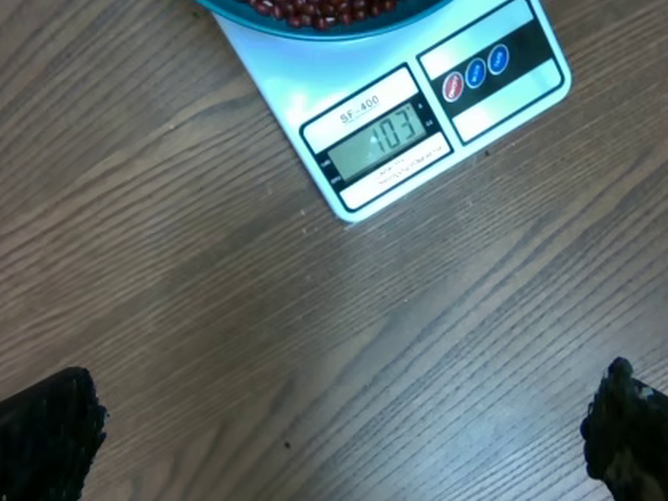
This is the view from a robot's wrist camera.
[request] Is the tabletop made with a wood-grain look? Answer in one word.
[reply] Yes
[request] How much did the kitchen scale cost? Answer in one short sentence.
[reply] The photo can't show what the scale cost.
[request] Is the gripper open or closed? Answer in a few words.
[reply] It is open.
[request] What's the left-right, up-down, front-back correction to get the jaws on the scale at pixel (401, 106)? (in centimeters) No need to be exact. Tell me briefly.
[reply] 3 cm right, 0 cm up and 21 cm forward from the fingertips.
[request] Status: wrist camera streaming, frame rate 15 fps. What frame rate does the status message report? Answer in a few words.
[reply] 15 fps
